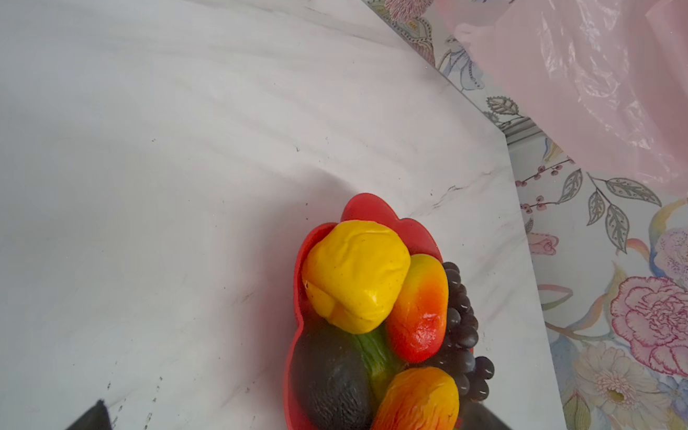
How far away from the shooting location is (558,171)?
865 millimetres

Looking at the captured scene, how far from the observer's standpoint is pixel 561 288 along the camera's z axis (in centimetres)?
80.3

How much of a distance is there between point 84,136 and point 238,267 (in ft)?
0.43

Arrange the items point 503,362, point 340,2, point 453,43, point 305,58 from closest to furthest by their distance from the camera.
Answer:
point 305,58 < point 340,2 < point 503,362 < point 453,43

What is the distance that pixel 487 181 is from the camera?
2.328ft

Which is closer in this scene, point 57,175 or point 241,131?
point 57,175

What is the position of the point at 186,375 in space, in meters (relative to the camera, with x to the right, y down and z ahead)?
(-0.102, 0.096, 0.210)

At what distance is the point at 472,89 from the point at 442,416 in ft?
2.33

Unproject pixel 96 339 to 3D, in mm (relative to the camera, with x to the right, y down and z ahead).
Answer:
(-140, 66, 178)

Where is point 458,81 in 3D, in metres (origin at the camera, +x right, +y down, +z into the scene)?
(0.227, -0.256, 0.786)

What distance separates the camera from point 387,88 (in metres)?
0.52

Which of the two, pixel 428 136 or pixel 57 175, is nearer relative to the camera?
pixel 57 175

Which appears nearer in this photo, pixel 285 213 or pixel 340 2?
pixel 285 213

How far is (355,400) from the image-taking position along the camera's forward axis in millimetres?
239

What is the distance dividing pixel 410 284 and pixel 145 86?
24.1 centimetres

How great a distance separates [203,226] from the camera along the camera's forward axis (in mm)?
246

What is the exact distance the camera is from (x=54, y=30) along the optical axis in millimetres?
202

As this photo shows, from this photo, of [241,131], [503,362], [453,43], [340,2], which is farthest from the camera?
[453,43]

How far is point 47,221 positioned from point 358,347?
0.733ft

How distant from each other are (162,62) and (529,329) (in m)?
0.68

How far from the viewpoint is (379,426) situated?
0.25m

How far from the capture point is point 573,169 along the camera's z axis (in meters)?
0.85

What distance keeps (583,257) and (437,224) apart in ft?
1.46
